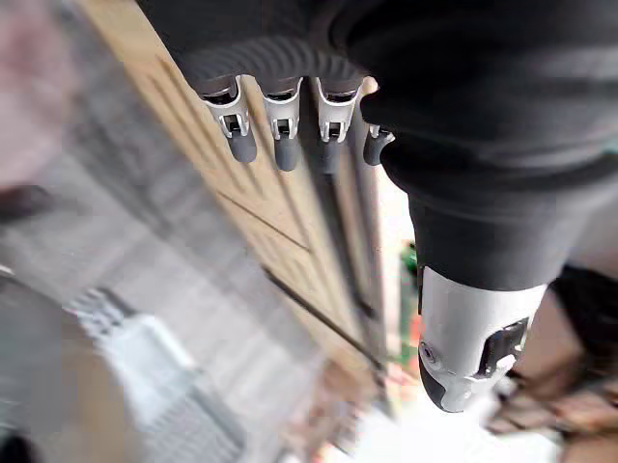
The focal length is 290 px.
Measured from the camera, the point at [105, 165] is 73.9 cm away.
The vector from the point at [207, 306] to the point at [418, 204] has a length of 114.1 cm.
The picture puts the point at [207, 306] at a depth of 109.6 cm.
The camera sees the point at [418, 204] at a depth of 7.3 cm.
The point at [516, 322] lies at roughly 8.0 cm from the camera.
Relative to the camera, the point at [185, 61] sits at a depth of 8.7 cm.
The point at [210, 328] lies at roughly 114.0 cm from the camera.
